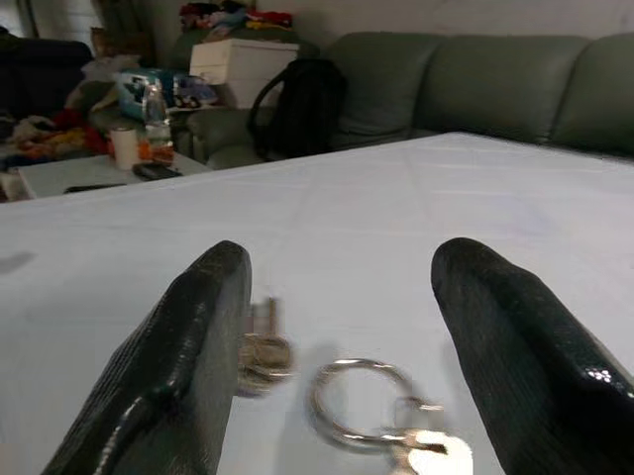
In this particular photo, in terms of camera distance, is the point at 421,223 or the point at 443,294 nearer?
the point at 443,294

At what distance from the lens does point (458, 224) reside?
33.2cm

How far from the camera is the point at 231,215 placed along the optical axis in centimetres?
32.3

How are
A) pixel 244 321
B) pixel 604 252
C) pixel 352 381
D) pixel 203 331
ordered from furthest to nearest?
pixel 604 252
pixel 352 381
pixel 244 321
pixel 203 331

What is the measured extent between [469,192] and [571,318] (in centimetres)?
37.4

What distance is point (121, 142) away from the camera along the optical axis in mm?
1273

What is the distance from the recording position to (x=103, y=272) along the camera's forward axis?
233mm

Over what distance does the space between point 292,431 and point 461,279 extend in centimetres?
9.1

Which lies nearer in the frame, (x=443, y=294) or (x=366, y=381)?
(x=443, y=294)

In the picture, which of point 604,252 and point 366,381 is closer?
point 366,381

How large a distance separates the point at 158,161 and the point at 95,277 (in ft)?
3.938

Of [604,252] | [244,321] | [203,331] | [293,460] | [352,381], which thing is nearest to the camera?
[203,331]

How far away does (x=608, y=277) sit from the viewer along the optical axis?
0.862ft

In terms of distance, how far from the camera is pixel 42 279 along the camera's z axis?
0.735 feet

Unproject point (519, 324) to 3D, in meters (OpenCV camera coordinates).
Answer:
(0.033, 0.015, 0.065)

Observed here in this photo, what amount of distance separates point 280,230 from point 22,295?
0.161 meters

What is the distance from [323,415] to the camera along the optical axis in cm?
15.0

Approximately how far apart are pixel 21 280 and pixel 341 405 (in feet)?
0.624

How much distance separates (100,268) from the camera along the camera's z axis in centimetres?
23.6

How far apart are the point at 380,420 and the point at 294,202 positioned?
0.235m

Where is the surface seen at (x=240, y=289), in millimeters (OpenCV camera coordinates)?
(-18, 13, 92)

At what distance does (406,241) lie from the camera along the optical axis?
294 mm

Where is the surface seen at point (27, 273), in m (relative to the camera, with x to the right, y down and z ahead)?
(-0.165, 0.024, 0.228)
